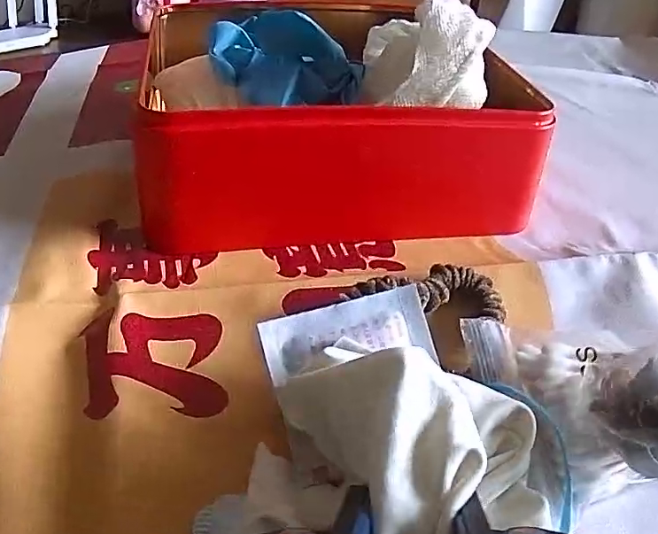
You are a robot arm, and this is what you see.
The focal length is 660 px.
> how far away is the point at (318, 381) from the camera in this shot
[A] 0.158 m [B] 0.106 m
[A]
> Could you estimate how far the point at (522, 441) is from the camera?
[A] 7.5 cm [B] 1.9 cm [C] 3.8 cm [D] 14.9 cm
[D]
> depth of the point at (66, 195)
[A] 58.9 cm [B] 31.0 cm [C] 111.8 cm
[B]
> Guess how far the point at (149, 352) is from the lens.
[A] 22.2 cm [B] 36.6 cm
[A]
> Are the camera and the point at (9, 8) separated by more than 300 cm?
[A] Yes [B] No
[B]
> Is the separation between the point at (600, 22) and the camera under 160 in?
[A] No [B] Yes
[B]
